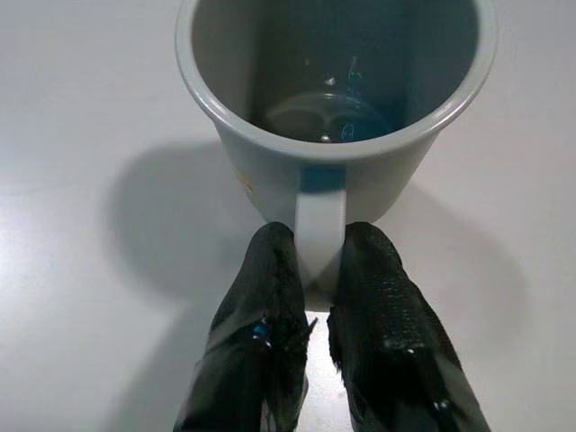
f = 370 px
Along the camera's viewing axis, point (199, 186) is 17.6cm out.
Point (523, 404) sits 14.2cm from the camera.
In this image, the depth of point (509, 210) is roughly 18.0cm.
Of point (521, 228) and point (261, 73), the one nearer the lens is point (261, 73).
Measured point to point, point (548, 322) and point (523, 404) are 3.8cm apart.
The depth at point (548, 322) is 15.8cm.
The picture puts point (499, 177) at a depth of 18.7cm.
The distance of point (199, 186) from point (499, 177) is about 15.2cm.
